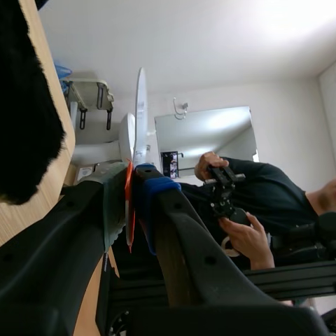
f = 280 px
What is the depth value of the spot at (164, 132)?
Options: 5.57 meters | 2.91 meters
2.91 meters
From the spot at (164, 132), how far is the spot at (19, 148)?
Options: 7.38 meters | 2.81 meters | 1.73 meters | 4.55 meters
2.81 meters
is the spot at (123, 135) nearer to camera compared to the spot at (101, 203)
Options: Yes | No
No
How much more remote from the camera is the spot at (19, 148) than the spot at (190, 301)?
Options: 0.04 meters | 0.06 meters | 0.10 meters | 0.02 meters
0.06 meters
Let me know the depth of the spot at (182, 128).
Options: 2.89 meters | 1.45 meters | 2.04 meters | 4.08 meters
2.89 meters
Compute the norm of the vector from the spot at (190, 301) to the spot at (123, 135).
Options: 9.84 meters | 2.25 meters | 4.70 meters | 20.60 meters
2.25 meters
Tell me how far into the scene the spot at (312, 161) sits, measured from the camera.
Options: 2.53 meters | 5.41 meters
2.53 meters
